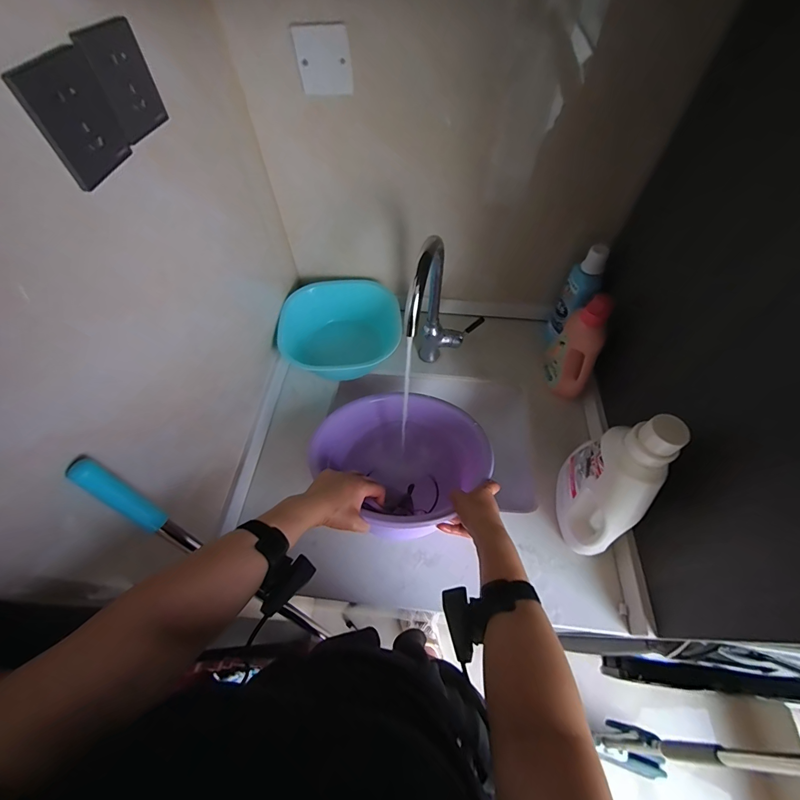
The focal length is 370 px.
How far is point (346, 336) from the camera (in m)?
0.852
